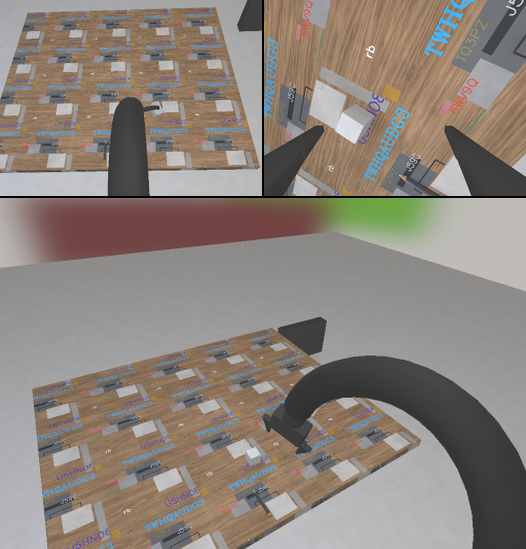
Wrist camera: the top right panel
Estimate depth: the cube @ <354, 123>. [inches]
7.0 inches
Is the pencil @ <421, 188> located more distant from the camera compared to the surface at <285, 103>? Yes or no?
no
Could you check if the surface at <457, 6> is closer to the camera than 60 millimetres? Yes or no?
no
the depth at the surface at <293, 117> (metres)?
0.253 metres
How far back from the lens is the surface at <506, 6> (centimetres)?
13.1 centimetres
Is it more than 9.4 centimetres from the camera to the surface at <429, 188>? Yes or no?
yes
